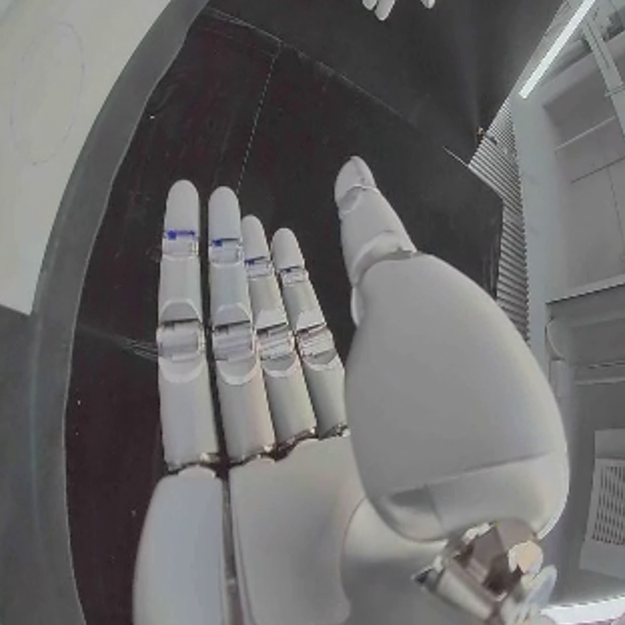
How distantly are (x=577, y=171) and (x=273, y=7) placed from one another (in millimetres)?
2984

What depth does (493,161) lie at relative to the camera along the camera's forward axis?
52.25 inches

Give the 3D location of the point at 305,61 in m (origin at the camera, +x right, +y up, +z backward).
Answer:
(-0.050, 0.628, -0.707)

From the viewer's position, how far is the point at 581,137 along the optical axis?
1543 mm

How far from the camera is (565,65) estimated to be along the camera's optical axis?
4.974 feet

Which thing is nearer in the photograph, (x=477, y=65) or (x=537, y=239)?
(x=477, y=65)

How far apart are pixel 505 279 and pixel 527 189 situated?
751 mm

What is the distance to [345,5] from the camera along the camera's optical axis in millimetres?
574

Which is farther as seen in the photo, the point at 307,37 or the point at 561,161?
the point at 561,161

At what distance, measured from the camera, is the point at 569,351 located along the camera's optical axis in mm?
1285

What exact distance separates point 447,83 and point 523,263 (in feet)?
3.879

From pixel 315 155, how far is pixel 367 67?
32.0 cm

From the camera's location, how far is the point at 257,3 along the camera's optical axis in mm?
573

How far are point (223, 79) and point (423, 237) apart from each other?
741mm

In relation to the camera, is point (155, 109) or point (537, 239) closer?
point (155, 109)

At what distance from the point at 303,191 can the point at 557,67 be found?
3404 millimetres

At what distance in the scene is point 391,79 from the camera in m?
0.745

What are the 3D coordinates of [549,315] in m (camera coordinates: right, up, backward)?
(1.731, -0.069, -1.485)

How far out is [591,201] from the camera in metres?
1.518

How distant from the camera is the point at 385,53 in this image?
26.74 inches

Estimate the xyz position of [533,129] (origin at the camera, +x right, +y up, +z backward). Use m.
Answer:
(1.958, 1.314, -1.633)
